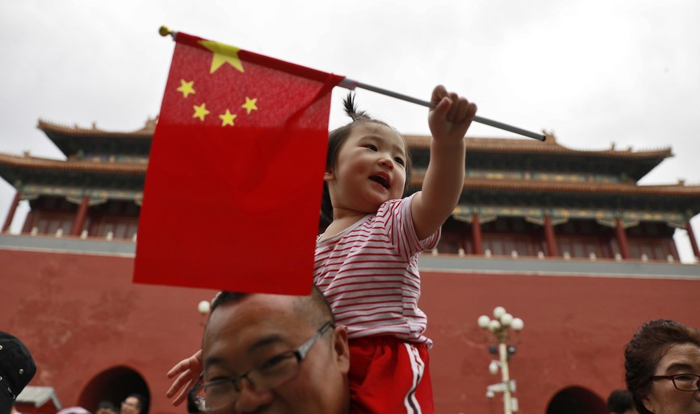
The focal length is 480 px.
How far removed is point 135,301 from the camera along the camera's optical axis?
374 inches

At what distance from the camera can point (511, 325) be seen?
7.98 metres

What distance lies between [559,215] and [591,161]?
2.68m

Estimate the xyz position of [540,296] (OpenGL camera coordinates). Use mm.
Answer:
(3962, -1856, -9914)

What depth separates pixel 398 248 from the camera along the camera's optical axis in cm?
112

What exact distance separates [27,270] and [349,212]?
10751 mm

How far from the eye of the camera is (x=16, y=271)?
9758 mm

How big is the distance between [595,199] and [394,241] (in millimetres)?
12562

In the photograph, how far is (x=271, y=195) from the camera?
1016 millimetres

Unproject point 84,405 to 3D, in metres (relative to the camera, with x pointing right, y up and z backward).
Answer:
(-4.98, -3.72, -8.95)

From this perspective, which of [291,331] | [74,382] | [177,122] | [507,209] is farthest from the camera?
[507,209]

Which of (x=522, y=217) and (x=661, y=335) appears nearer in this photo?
(x=661, y=335)

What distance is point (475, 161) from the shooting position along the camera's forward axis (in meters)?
13.7

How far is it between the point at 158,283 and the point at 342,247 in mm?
463

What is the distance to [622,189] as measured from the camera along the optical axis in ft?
38.4

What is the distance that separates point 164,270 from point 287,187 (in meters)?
0.30

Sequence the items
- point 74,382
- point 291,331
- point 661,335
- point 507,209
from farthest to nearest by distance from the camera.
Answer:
point 507,209 > point 74,382 > point 661,335 > point 291,331

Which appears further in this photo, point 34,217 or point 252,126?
point 34,217

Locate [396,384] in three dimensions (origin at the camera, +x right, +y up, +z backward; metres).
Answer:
(0.10, -0.37, -1.00)

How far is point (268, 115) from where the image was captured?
1076 mm

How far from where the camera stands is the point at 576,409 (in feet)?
34.3

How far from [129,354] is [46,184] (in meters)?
5.82

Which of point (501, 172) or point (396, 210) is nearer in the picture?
point (396, 210)
